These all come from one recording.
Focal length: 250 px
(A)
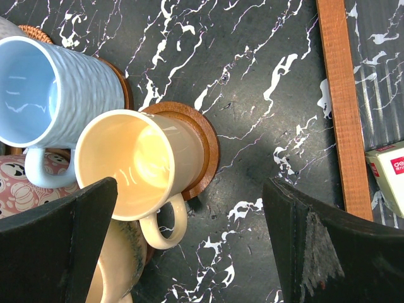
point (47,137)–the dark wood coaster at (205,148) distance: 14 cm
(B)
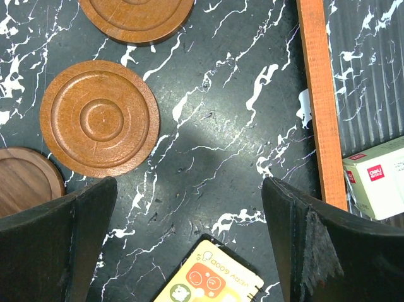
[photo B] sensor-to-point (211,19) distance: 24 cm
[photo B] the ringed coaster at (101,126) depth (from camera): 23 cm
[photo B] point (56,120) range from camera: 23 cm
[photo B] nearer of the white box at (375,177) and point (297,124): the white box at (375,177)
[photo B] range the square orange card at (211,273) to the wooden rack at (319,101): 20 cm
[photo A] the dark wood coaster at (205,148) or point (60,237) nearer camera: point (60,237)
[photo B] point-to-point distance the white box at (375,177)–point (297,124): 8 cm
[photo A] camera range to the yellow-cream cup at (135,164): 22 cm
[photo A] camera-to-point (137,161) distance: 22 cm
